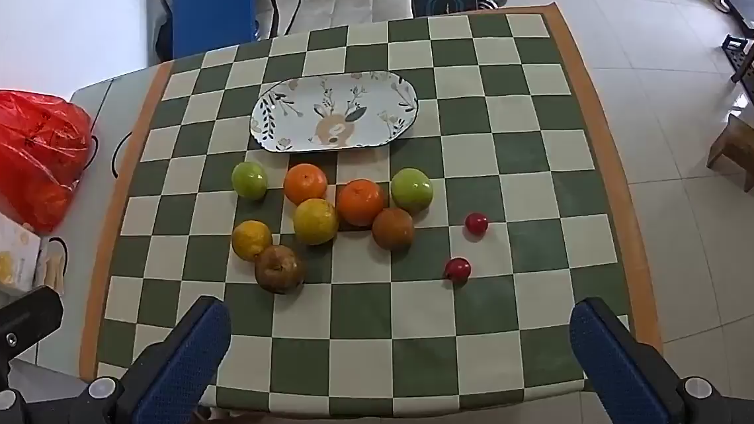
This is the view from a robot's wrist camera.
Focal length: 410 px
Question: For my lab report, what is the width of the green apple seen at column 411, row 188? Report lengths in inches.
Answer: 2.1 in.

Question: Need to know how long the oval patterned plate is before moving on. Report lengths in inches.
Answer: 10.8 in.

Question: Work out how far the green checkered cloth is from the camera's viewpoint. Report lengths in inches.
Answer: 19.0 in.

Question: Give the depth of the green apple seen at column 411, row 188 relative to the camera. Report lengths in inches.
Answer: 21.2 in.

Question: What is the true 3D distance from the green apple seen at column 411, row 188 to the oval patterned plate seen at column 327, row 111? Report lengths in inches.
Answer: 8.5 in.

